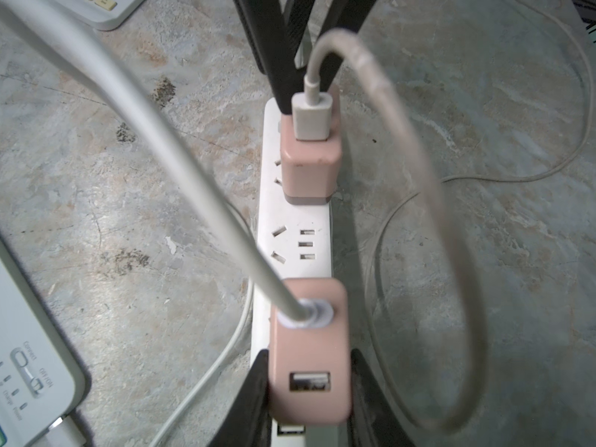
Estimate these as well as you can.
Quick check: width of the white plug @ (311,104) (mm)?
about 14 millimeters
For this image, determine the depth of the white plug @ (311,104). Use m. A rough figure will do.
about 0.09 meters
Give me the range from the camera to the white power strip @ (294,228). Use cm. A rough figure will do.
about 13 centimeters
